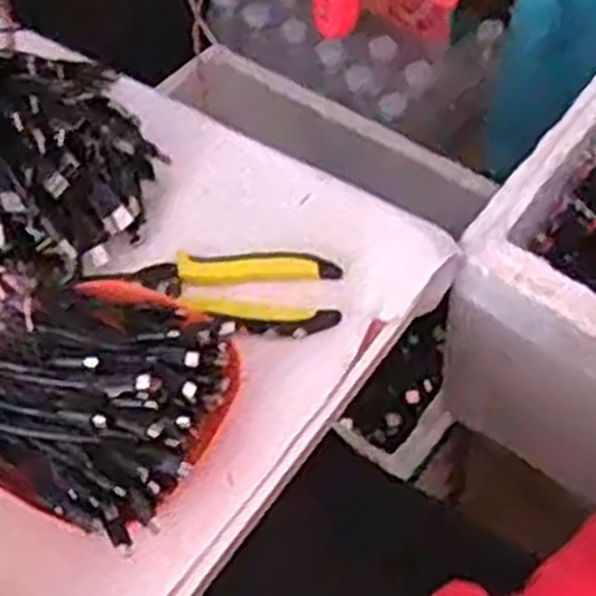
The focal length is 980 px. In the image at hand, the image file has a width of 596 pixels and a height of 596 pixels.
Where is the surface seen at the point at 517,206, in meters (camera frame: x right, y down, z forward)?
(0.144, -0.060, 0.641)

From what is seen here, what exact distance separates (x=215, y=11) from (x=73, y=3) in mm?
307

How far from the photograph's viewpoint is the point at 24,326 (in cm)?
53.1

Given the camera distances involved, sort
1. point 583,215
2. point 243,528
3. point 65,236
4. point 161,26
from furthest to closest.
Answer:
point 161,26, point 583,215, point 65,236, point 243,528

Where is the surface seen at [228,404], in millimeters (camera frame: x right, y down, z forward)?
(-38, 58, 537)

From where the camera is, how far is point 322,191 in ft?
2.080

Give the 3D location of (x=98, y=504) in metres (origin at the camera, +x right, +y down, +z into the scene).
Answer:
(-0.097, 0.099, 0.478)

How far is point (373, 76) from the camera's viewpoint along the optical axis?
111.7 centimetres

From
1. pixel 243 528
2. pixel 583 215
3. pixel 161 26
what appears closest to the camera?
pixel 243 528

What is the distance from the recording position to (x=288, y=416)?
1.775 ft

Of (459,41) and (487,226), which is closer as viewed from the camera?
(487,226)

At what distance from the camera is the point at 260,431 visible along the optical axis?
53.9 cm

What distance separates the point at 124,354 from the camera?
520 mm

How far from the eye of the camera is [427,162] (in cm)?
101.7

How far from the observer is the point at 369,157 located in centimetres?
105.2

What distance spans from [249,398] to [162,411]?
0.210 ft

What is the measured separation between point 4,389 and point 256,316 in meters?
0.150

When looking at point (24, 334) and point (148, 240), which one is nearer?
point (24, 334)

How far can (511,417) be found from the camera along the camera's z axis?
737 mm

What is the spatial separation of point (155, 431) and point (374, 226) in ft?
0.685

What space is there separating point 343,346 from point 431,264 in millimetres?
81

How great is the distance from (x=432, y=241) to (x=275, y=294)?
105 millimetres

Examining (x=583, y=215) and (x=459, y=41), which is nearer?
(x=583, y=215)
